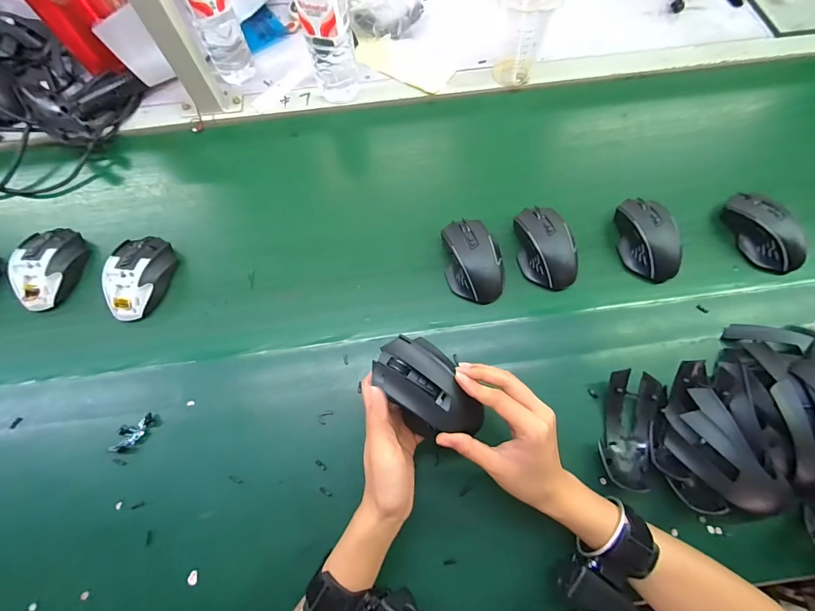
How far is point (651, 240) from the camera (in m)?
0.478
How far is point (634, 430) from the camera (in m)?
0.387
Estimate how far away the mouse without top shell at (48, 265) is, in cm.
50.3
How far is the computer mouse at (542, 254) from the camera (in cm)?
49.5
